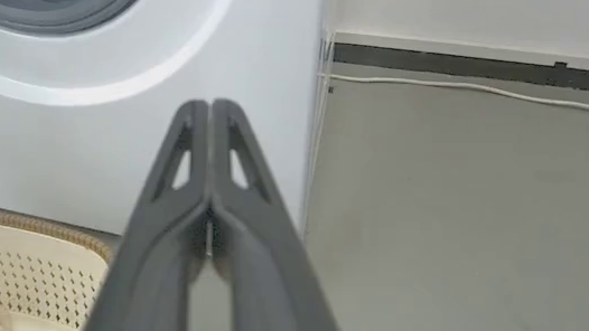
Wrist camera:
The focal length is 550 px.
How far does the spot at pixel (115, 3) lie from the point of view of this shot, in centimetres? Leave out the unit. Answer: 50
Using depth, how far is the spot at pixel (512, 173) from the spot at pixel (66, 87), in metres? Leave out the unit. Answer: 0.67
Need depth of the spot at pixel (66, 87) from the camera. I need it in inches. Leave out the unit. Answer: 22
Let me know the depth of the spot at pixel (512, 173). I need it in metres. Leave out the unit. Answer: 0.90
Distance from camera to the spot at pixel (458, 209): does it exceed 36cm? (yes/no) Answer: yes
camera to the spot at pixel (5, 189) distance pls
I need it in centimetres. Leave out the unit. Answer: 69
